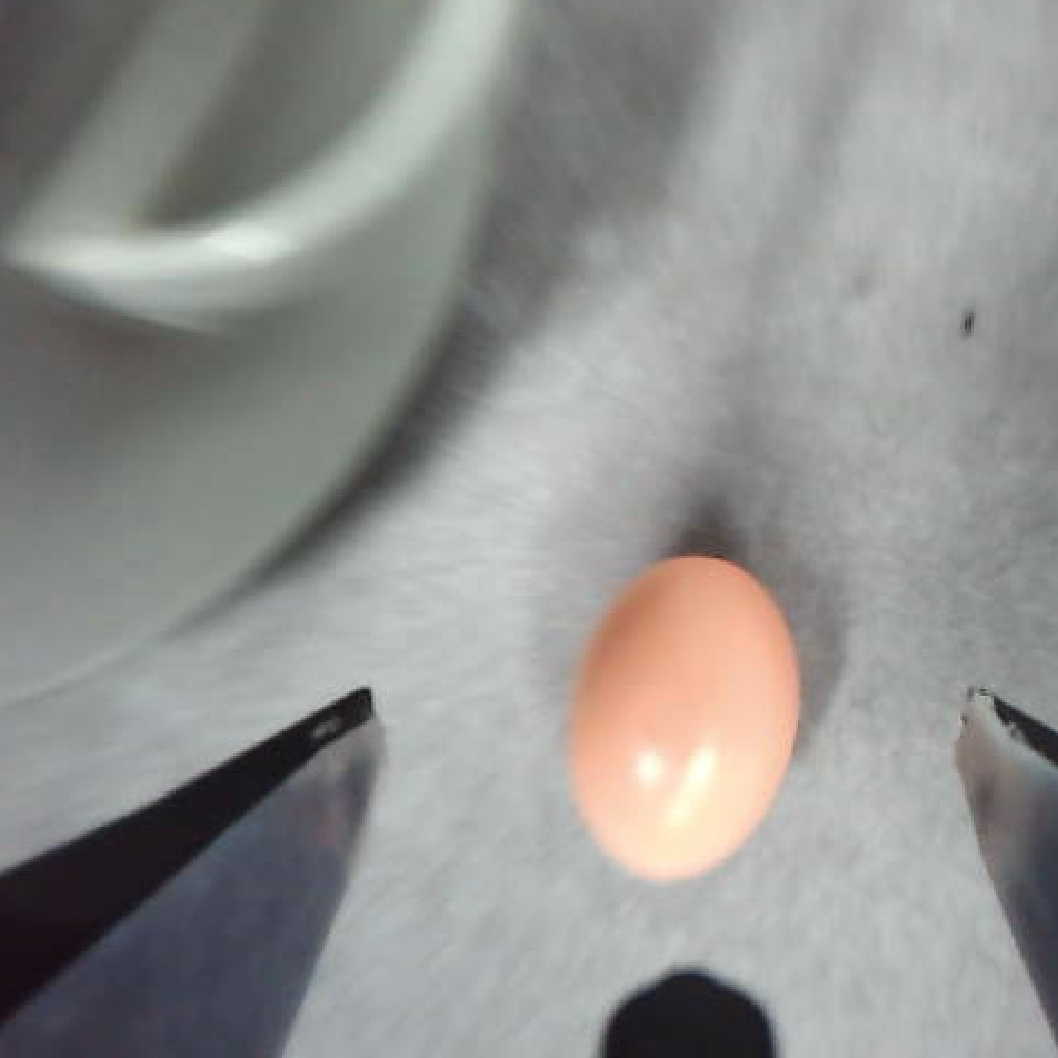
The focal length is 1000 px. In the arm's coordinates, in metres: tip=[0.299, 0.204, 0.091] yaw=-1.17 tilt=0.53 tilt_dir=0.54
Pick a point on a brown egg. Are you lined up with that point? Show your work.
Brown egg: at (687, 690)
Going straight down, the gripper lands at: (687, 706)
Error right in the picture ≈ 0.000 m
Error up in the picture ≈ 0.003 m
Picture right, in the arm's axes = (cos(yaw), sin(yaw)) = (cos(-1.17), sin(-1.17)) = (0.390, -0.921)
Picture up, in the arm's axes = (-sin(yaw), cos(yaw)) = (0.921, 0.390)
Move = error right × picture right + error up × picture up = 0.000 × (0.390, -0.921) + 0.003 × (0.921, 0.390) = (0.003, 0.001) m
New position = tip + move = (0.299, 0.204) + (0.003, 0.001) = (0.302, 0.205) m
Length of the move = √(0.003² + 0.001²) = 0.003 m
Lined up (within 0.02 m)? 0.003 < 0.02, so yes
